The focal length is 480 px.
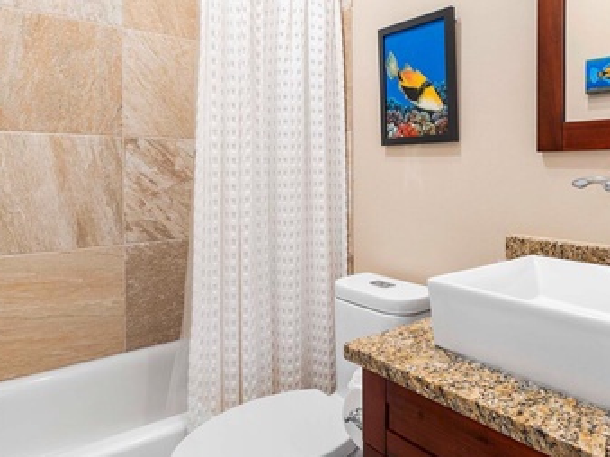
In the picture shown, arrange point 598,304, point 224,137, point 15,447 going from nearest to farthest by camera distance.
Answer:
point 598,304 → point 224,137 → point 15,447

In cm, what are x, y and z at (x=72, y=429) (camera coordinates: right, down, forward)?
(-88, 76, 209)

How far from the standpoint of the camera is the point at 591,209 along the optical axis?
112 centimetres

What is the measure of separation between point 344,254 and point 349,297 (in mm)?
366

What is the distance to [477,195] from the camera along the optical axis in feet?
4.60

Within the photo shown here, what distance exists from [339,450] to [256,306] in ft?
1.81

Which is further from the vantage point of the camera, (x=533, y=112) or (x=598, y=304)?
(x=533, y=112)

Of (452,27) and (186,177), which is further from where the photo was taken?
(186,177)

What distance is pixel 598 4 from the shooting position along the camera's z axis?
40.7 inches

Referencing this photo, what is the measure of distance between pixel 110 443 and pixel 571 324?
144 cm

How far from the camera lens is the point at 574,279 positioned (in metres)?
1.07

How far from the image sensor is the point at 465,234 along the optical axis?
4.79 feet

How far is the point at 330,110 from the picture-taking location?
1847mm

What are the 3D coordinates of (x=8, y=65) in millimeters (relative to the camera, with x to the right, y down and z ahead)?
(-1089, -618, 1893)

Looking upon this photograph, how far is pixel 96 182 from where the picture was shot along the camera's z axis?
6.89ft

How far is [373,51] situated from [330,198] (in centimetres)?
59

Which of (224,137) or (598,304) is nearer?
(598,304)

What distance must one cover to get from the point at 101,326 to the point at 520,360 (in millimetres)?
1845

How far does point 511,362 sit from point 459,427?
0.14m

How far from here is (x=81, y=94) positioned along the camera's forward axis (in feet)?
6.66

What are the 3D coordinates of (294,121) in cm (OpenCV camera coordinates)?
(-3, -40, 173)

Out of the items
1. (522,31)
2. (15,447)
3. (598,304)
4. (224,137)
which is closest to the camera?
(598,304)

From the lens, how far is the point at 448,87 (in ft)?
4.65
